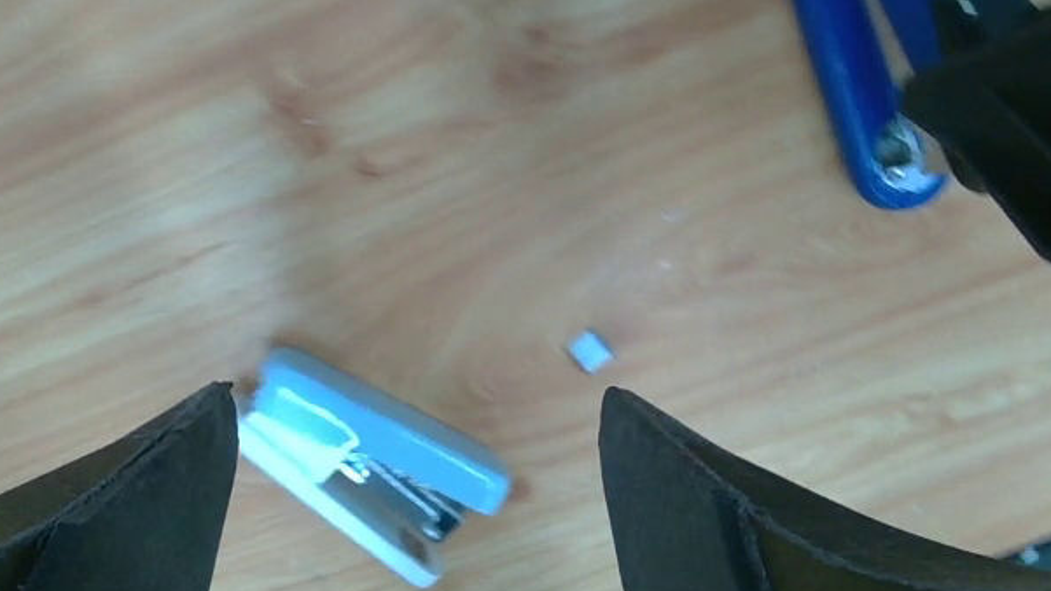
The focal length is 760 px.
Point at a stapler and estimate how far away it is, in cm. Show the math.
Location: (375, 464)
Endpoints: (261, 375), (459, 523)
Size in pixels = √((459 − 261)² + (523 − 375)²) = 247 px
Real size ≈ 9.4 cm
Depth = focal length × real size / size in pixels = 760 × 9.4 / 247 = 28.9 cm
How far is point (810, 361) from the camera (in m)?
0.31
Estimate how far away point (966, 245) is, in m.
0.30
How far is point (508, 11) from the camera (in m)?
0.27
